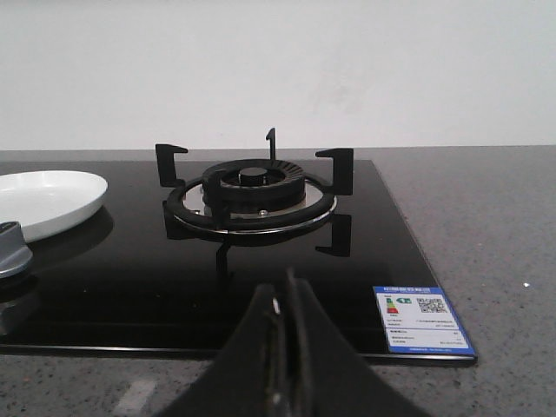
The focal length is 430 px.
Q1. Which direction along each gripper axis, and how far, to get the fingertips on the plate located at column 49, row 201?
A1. 252mm to the left, 97mm down, 339mm forward.

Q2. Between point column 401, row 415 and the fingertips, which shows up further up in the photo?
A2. The fingertips.

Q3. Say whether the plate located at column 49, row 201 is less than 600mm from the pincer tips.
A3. Yep.

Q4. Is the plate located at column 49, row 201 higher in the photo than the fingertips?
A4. Yep.

